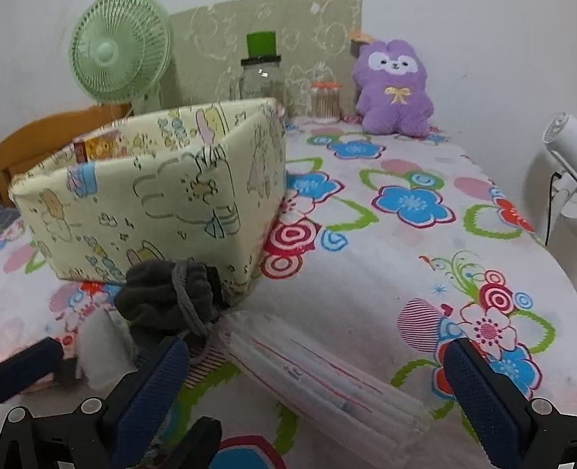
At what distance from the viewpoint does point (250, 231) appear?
0.618 ft

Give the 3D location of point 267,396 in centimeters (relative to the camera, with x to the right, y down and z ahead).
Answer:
(-1.2, 7.7, 13.4)

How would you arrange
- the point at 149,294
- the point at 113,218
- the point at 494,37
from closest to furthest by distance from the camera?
the point at 149,294 < the point at 113,218 < the point at 494,37

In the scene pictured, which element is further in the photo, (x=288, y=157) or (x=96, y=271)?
(x=288, y=157)

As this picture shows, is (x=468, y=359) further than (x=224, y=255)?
No

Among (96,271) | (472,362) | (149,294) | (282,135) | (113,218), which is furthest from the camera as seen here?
(282,135)

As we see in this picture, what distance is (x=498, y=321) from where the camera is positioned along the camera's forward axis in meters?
0.151

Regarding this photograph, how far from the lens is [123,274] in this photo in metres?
0.199

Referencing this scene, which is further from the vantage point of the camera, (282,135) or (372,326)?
(282,135)

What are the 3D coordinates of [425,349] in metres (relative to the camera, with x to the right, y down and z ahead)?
(0.073, 0.062, 0.145)

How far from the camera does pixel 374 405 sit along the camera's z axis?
10.1 cm

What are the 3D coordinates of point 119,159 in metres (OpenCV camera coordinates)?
(-0.094, -0.042, 0.149)

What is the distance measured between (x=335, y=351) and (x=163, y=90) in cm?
71.7

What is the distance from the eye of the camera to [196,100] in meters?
0.650

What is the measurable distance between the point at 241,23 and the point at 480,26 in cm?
50.5

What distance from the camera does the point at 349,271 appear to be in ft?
0.670

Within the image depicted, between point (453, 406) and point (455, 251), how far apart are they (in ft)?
0.428

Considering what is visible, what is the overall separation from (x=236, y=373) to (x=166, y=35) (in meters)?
0.510

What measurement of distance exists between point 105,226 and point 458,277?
0.780 feet

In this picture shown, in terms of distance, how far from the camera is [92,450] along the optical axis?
4.8 centimetres

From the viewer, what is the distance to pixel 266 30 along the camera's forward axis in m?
0.544

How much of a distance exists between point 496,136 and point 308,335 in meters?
0.681

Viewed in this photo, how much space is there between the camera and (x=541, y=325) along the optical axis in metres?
0.141
